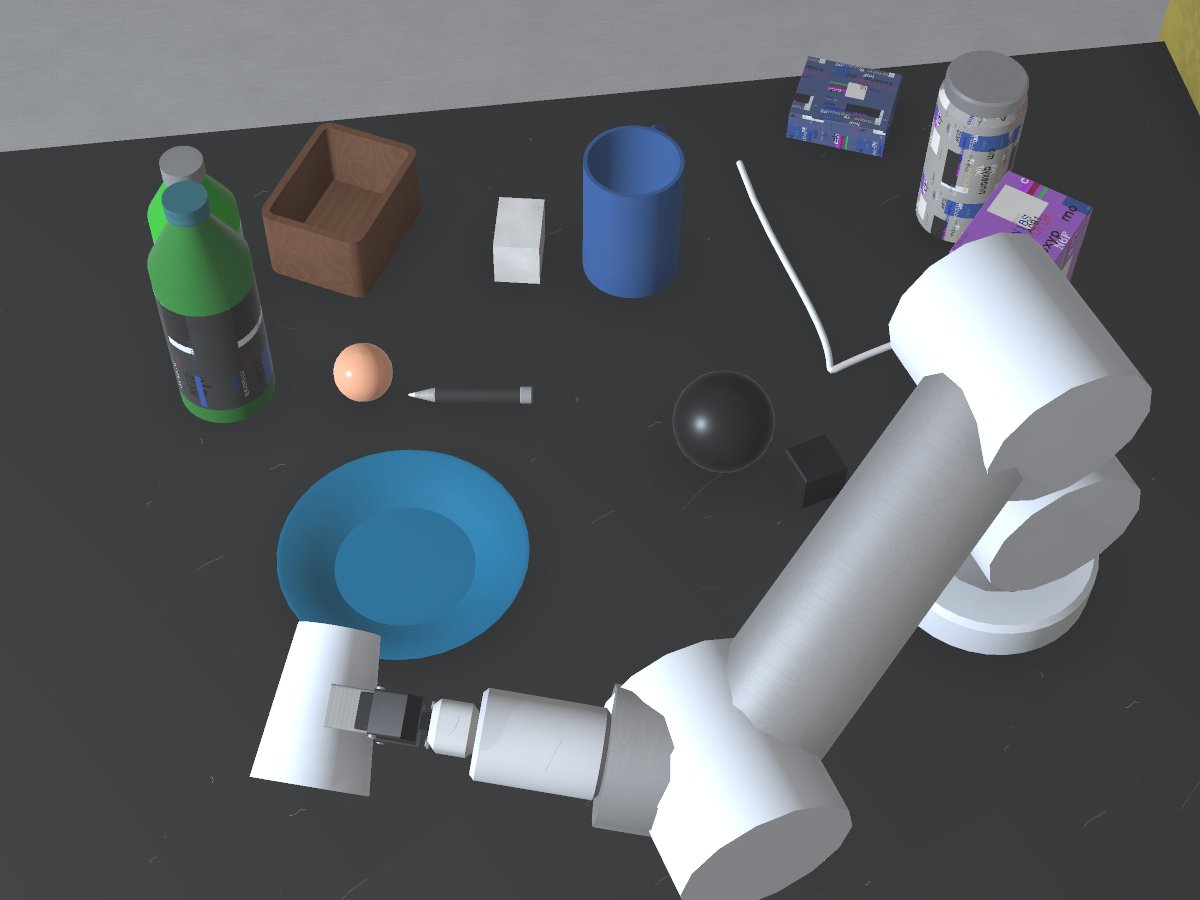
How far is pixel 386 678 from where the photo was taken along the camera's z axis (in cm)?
127.6

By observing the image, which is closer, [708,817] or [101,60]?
[708,817]

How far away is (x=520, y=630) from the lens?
1.30m

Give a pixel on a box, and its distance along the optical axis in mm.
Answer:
(844, 106), 1566 mm

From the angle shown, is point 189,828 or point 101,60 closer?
point 189,828

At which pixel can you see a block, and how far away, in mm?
[519, 240], 1458 mm

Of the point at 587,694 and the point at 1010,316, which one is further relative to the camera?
the point at 587,694

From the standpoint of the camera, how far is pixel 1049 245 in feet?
4.21

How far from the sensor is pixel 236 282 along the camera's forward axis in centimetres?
130.0

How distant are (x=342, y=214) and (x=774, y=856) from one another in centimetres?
67.0

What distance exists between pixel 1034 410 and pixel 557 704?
1.039ft

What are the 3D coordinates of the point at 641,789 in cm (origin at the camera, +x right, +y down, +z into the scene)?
(2.3, 19.0, 108.3)

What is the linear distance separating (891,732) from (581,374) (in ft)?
1.18

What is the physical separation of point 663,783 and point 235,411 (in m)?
0.48

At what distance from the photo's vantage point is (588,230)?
4.744ft

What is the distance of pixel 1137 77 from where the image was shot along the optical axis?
163.1 cm

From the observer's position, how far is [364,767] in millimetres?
1098

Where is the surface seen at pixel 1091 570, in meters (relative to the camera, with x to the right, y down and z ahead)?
(0.328, 0.080, 1.290)

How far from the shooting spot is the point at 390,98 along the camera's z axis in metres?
2.63
